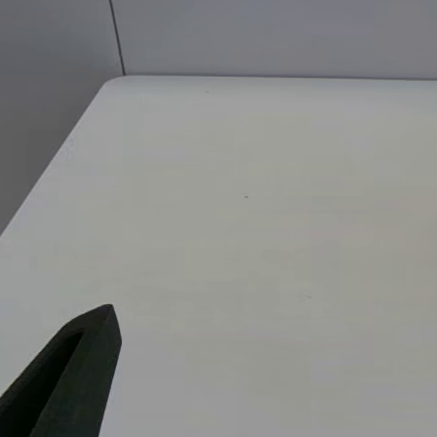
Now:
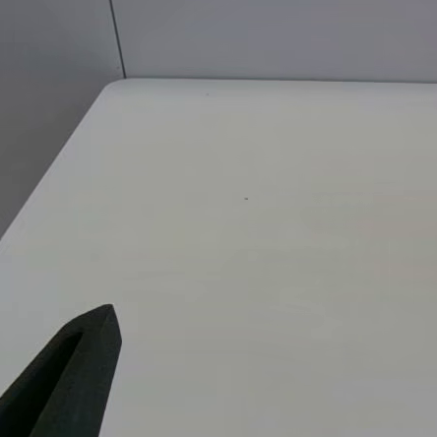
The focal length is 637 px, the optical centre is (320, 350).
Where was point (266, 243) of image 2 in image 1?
[266, 242]
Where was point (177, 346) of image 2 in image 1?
[177, 346]
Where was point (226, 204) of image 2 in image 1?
[226, 202]
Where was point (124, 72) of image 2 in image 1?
[123, 69]
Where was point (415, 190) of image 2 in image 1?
[416, 188]
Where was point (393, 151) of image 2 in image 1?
[394, 149]
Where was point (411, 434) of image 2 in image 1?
[412, 434]
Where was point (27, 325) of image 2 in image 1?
[25, 324]
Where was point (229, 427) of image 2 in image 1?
[229, 427]
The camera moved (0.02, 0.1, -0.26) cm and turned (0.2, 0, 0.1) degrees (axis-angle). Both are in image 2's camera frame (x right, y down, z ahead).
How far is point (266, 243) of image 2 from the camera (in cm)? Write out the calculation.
In image 1: (266, 242)
Lens distortion: small
Without the rotation = (266, 242) rotated by (-0.2, 0, -0.1) degrees = (266, 244)
Shift in y = 244 - 243 = 1 px, too small to triangulate
Depth by eye ≈ 47.5 cm
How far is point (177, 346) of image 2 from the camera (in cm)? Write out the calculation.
In image 1: (177, 346)
Lens distortion: small
Without the rotation = (177, 346) rotated by (-0.2, 0, -0.1) degrees = (177, 348)
Shift in y = 348 - 346 = 2 px, too small to triangulate
Depth by eye ≈ 39.5 cm
